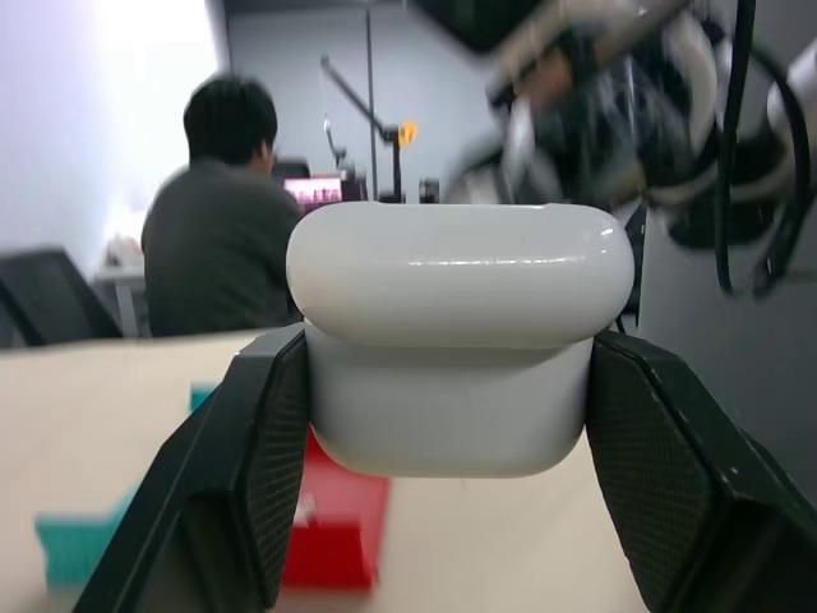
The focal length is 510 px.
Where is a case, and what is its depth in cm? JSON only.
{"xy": [455, 337], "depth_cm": 7.9}
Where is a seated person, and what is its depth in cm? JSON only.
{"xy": [222, 242], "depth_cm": 90.6}
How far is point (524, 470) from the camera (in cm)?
9.0
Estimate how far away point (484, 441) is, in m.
0.09
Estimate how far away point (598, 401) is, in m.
0.09
